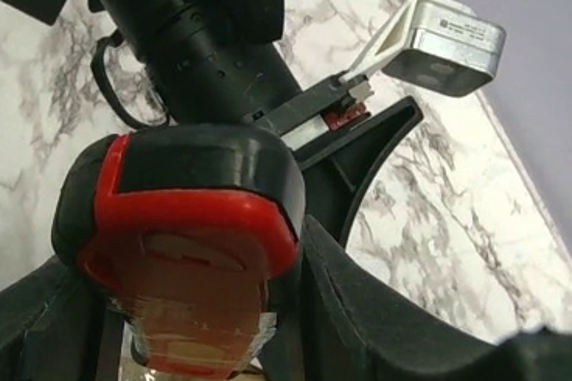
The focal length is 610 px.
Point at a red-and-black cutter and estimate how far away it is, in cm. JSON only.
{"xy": [179, 216], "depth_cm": 7.6}
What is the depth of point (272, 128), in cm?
23.8
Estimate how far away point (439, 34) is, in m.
0.26
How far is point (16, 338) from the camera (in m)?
0.08
